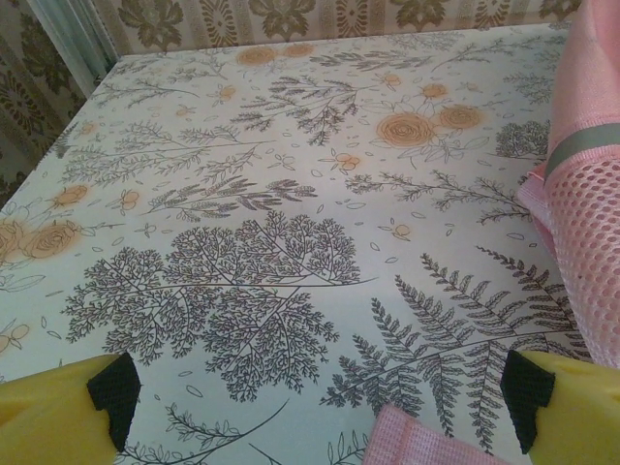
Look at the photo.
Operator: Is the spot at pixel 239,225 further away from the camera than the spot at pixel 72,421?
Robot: yes
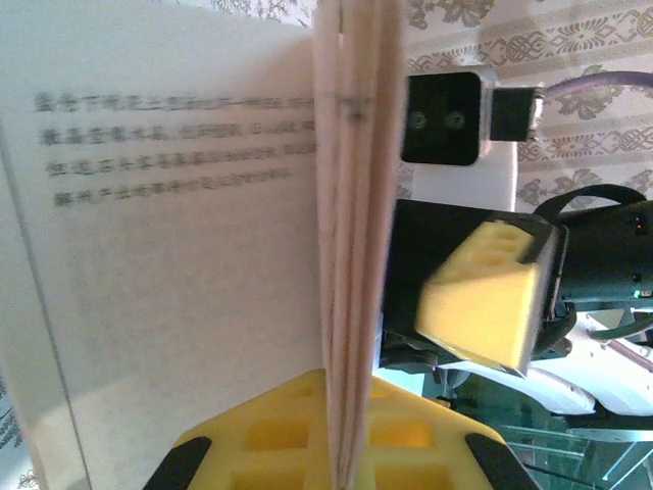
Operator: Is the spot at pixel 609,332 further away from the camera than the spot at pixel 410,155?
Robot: yes
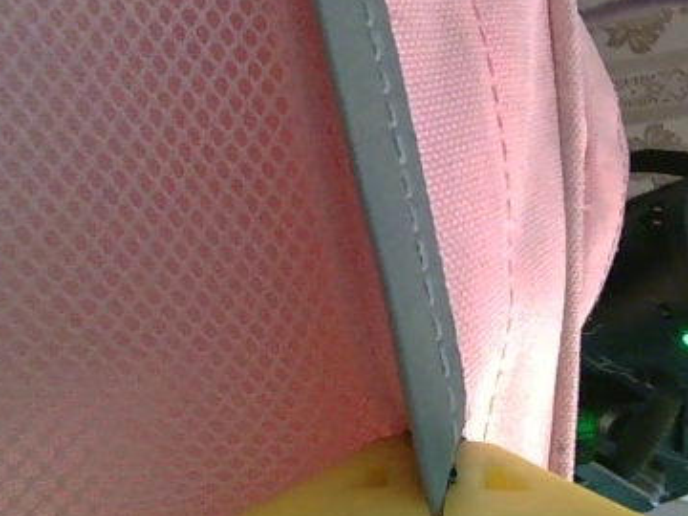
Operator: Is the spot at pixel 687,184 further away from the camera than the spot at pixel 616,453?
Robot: no
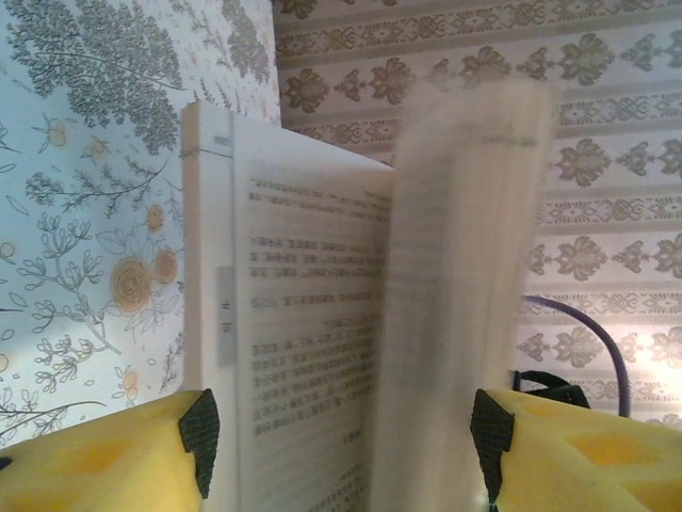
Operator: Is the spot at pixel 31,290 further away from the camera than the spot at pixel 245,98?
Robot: no
